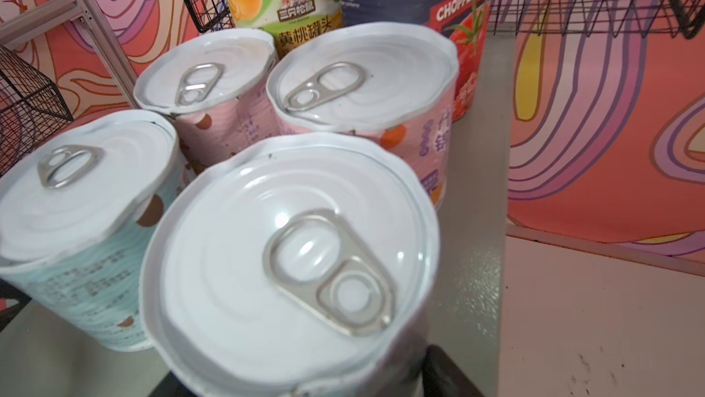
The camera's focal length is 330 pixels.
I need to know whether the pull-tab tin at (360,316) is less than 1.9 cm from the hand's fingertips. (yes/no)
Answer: no
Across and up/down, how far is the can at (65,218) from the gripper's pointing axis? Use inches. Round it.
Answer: left: 3, up: 1
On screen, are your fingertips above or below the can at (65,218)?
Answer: below
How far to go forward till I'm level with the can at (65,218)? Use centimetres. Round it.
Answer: 3
